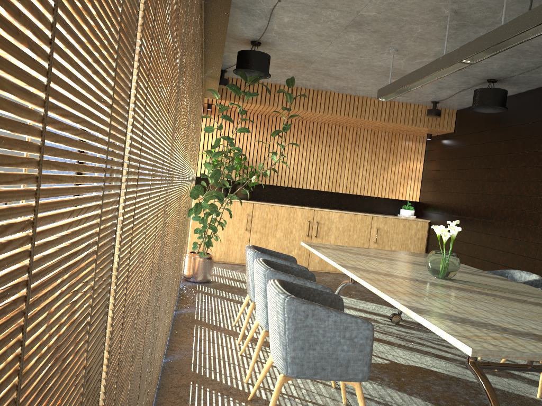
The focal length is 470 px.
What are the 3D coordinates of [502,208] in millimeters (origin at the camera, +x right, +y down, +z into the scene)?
(3678, 80, 7472)

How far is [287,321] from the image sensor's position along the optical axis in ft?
9.43

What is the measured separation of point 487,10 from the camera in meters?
4.50

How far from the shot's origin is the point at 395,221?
380 inches

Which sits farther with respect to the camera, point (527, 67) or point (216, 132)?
point (216, 132)

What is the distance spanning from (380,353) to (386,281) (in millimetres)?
1413

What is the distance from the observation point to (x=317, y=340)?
2882mm

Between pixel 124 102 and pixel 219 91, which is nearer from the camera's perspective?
pixel 124 102

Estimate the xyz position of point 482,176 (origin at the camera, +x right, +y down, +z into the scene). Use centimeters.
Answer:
(365, -46, 808)

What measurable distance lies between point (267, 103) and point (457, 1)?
463cm

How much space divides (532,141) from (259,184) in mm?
5183

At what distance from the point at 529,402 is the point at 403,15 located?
3.83 m

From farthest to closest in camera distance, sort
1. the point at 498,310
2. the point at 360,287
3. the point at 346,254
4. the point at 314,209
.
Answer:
the point at 314,209 > the point at 360,287 > the point at 346,254 > the point at 498,310

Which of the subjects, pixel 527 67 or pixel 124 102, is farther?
pixel 527 67

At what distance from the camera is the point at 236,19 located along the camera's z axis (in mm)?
5518

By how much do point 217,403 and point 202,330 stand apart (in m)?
1.63

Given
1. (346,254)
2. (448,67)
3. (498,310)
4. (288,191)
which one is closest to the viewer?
(498,310)

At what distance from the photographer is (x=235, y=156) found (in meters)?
7.67

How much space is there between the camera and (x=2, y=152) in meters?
6.91

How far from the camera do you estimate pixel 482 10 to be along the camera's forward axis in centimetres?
450

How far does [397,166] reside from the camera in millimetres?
10244

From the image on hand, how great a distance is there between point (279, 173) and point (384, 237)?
99.8 inches

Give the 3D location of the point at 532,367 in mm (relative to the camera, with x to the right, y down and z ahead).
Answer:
(1700, 1073, 3054)
